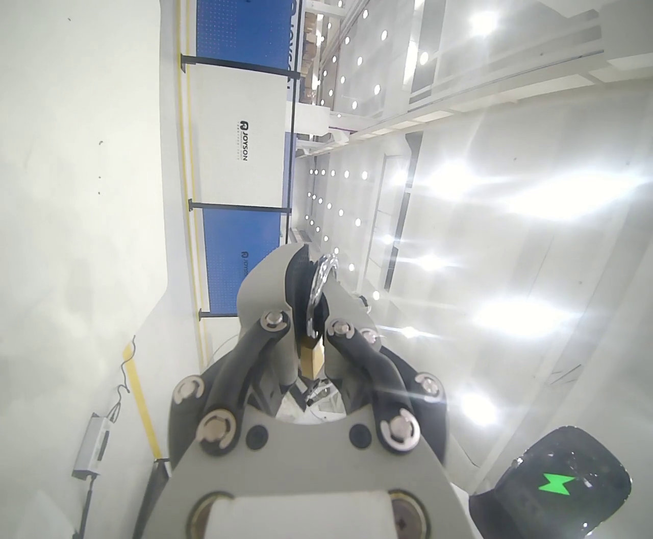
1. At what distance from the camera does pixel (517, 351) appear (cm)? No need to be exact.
376cm
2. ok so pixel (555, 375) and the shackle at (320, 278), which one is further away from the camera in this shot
pixel (555, 375)
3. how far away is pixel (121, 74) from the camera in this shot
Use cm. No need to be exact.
32cm
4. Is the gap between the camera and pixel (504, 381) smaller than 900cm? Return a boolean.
true
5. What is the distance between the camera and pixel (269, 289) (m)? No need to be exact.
0.10m
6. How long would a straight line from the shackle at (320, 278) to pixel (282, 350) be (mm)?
38mm
